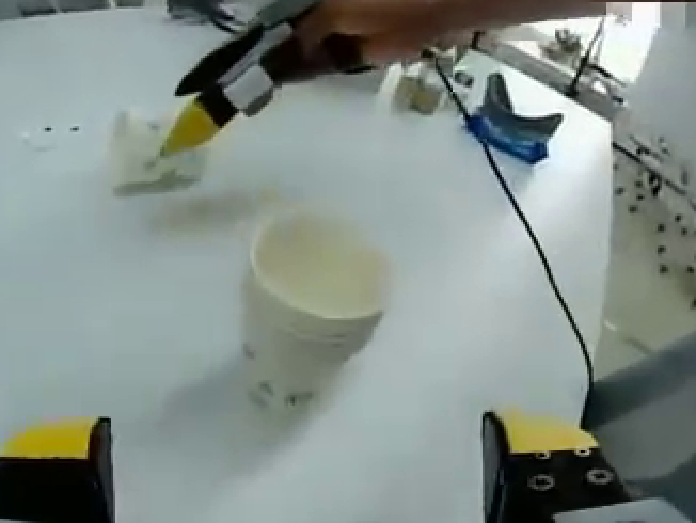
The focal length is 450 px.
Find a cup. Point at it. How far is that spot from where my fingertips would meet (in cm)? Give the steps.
Where the fingertips would meet: pixel (283, 385), depth ≈ 12.4 cm
Cup: pixel (317, 284), depth ≈ 24.3 cm
Ahead = object depth - fingertip depth = 24.3 - 12.4 = 11.9 cm
Right of the fingertips ≈ 1.6 cm
Down from the fingertips ≈ -1.0 cm
Total distance = √(ahead² + right² + down²) = √(11.9² + 1.6² + (-1.0)²) = 12.0 cm
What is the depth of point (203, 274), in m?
0.355
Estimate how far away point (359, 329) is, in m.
0.205
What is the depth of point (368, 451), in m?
0.257
